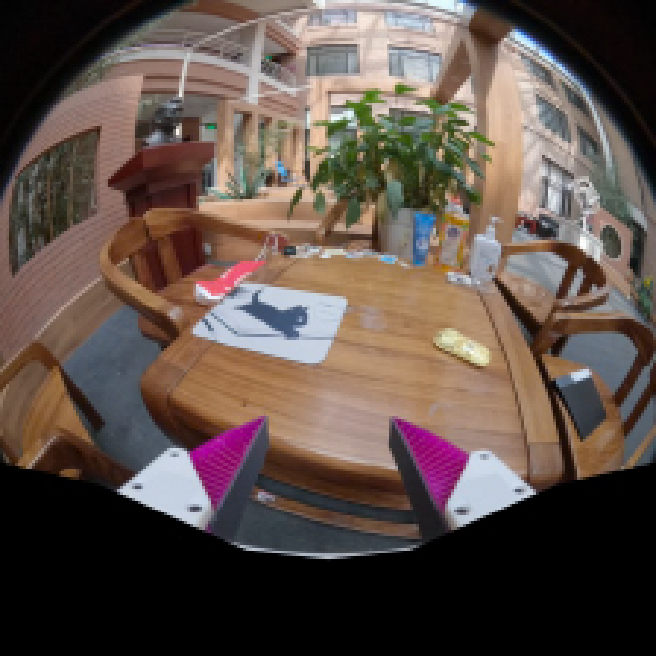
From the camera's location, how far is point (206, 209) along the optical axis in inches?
91.46

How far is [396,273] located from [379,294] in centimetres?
13.7

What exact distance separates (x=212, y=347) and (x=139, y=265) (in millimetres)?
764

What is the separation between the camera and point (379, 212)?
1.042m

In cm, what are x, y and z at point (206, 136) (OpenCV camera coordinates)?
(-366.4, -574.3, 534.8)

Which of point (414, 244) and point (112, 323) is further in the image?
point (112, 323)

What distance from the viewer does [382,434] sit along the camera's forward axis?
0.933ft

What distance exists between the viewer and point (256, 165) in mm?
5299

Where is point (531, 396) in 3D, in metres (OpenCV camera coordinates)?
(0.335, 0.115, 0.308)

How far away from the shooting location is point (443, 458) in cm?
10.1

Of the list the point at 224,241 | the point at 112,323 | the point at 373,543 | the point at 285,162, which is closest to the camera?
the point at 373,543

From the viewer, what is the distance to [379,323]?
472 mm

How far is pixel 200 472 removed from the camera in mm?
86

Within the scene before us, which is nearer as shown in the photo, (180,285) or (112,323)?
(180,285)

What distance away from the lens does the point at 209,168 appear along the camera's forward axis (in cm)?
489.1

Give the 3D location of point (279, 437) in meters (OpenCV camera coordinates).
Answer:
(-0.057, 0.130, 0.279)

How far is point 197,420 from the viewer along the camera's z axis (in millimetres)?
304

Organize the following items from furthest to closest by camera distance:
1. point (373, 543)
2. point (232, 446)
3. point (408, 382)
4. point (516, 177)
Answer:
1. point (516, 177)
2. point (373, 543)
3. point (408, 382)
4. point (232, 446)

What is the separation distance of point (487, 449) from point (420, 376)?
6.05 inches

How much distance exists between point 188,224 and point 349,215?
2.512 feet

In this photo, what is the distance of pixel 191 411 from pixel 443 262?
72.1 centimetres

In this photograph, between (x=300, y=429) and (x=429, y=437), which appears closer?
(x=429, y=437)

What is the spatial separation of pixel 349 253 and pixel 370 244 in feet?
2.438
